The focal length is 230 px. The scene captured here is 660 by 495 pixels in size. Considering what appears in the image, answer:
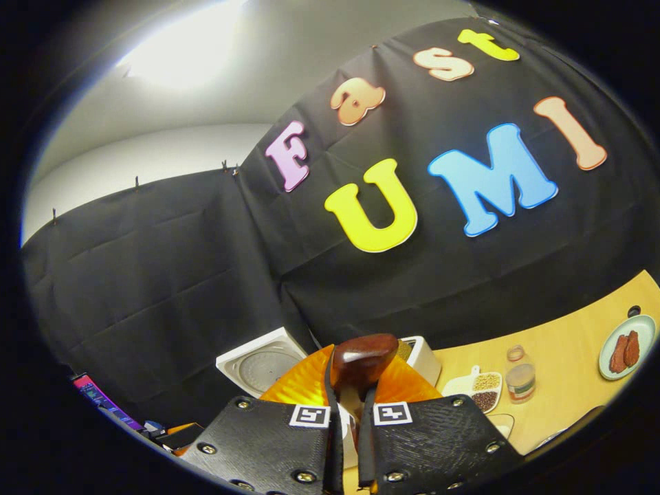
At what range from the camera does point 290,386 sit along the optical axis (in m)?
0.086

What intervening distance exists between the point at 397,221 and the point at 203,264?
1.093m

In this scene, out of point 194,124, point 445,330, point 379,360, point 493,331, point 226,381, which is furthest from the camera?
point 194,124

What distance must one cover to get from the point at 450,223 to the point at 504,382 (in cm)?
55.0

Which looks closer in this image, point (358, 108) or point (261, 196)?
point (358, 108)

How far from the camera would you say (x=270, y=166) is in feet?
3.390

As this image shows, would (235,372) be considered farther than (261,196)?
No

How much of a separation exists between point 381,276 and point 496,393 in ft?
2.006

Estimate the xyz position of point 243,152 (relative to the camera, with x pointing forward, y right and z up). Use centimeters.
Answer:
(220.0, -101.7, 124.0)

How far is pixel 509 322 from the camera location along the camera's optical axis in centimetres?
51.7

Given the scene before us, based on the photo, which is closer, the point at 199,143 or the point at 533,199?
the point at 533,199

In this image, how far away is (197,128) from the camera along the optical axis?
1.913 metres

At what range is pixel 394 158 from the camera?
667 mm

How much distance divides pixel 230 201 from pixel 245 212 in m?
0.159

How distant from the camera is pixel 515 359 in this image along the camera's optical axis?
20.3cm

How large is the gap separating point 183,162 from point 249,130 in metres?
0.978

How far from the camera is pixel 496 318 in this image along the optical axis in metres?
0.550

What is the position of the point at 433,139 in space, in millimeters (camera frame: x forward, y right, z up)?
(569, 319, 393)

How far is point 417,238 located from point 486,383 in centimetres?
55.0

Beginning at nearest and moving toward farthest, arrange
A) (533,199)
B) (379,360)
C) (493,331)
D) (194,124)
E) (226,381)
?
(379,360)
(533,199)
(493,331)
(226,381)
(194,124)

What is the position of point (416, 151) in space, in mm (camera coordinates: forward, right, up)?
(617, 273, 357)

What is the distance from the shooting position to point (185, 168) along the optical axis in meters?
1.798

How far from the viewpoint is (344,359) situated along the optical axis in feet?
0.271
